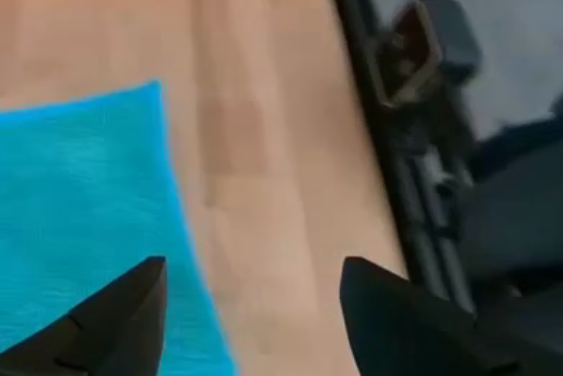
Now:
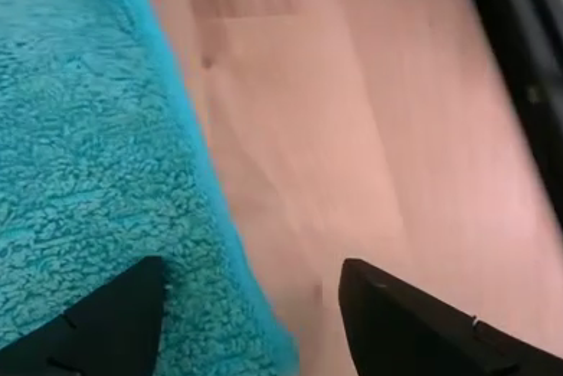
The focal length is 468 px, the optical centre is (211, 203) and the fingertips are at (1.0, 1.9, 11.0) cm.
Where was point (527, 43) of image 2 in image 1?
[405, 203]
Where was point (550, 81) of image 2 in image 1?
[417, 229]
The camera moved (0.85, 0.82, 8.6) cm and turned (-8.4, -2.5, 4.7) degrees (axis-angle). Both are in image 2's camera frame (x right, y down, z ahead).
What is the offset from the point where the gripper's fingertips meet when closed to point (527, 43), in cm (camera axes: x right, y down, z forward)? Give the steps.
Same point in image 1: (405, 203)
Lens distortion: small
Corrected for the turn = (405, 203) rotated by (8.4, 2.5, -4.7) degrees = (429, 116)
Shift in x = 429 - 527 = -98 px
Pixels from centre = 429 - 211 = 218 px
Depth = (focal length · move right - pixels from centre · move ahead) / shift = (468 · 0.85 - 218 · 8.6) / (-98) = (397.8 - 1874.8) / (-98) = -1477 / (-98) = 15.1 cm
Right of the camera ≈ 10.4 cm
Down from the camera ≈ -5.2 cm
Offset = (right, down, depth) - fingertips = (10.4, -5.2, 15.1) - (1.0, 1.9, 11.0) = (9.4, -7.1, 4.1) cm
Would closing now pinch that exact spot? no
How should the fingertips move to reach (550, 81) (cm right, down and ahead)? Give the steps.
Same point in image 1: (417, 229)
Lens distortion: small
Corrected for the turn = (417, 229) rotated by (8.4, 2.5, -4.7) degrees = (442, 142)
Shift in x = 442 - 550 = -108 px
Pixels from centre = 442 - 211 = 231 px
Depth = (focal length · move right - pixels from centre · move ahead) / shift = (468 · 0.85 - 231 · 8.6) / (-108) = (397.8 - 1986.6) / (-108) = -1588.8 / (-108) = 14.7 cm
Right of the camera ≈ 10.8 cm
Down from the camera ≈ -3.9 cm
Offset = (right, down, depth) - fingertips = (10.8, -3.9, 14.7) - (1.0, 1.9, 11.0) = (9.8, -5.8, 3.7) cm
Would closing now pinch that exact spot? no
